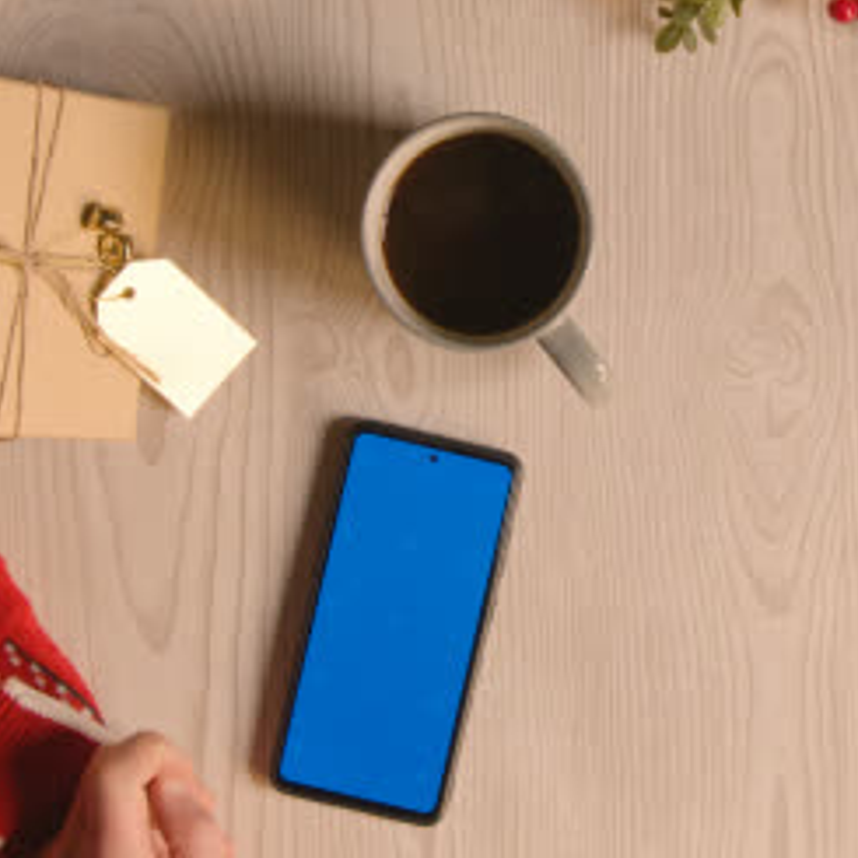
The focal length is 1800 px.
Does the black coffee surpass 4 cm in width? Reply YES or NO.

YES.

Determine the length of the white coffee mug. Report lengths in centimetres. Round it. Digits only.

12

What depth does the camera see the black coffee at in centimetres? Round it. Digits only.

70

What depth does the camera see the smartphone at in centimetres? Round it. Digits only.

76

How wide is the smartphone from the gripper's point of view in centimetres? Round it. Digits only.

7

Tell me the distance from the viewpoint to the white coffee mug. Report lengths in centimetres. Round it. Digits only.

67

